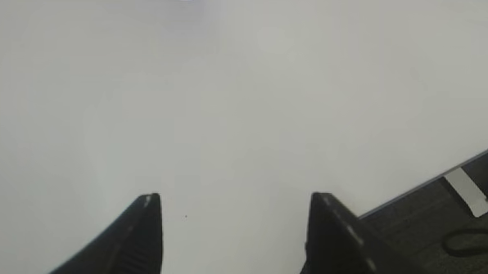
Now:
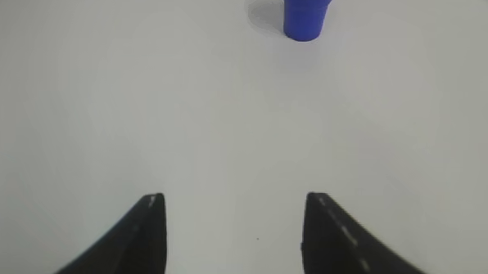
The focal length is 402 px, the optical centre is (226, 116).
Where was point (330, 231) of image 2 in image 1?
on the gripper
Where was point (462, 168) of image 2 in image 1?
[362, 94]
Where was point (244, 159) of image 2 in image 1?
[158, 138]
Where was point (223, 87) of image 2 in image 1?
[116, 67]
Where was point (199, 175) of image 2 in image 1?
[114, 169]
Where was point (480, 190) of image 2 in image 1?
[381, 110]
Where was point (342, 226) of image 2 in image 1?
on the gripper
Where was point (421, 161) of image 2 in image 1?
[326, 96]
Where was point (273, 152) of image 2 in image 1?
[185, 124]
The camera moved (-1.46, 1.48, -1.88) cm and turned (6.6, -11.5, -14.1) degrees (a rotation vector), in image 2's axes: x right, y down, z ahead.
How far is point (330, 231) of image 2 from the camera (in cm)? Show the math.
In image 1: it moves with the camera, so can't triangulate
Estimated depth ≈ 9.4 cm
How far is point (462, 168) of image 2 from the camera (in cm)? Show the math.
In image 1: (362, 94)
Lens distortion: small
With the camera's turn undone = (362, 94) rotated by (-6.6, 11.5, 14.1) degrees = (456, 188)
Disparity in y = 188 - 168 = 20 px
Pixels from centre = 188 - 116 = 72 px
Depth = (focal length × move down - pixels from centre × move ahead) / disparity = (402 × 1.48 - 72 × (-1.88)) / 20 = (594.96 - (-135.36)) / 20 = 730.32 / 20 = 36.5 cm
